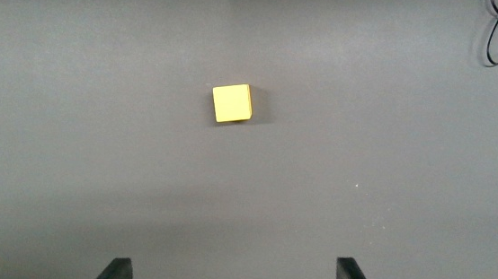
Determine the physical width of the yellow block seen at x=233, y=106. In centimetres, please. Use a full sentence.
Answer:
To fit around the yellow block seen at x=233, y=106, the fingers should spread 5.0 cm.
what depth is the yellow block seen at x=233, y=106 at
In centimetres, please. Use a full sentence.
Answer:
The distance from the camera to the yellow block seen at x=233, y=106 is 50.2 cm.
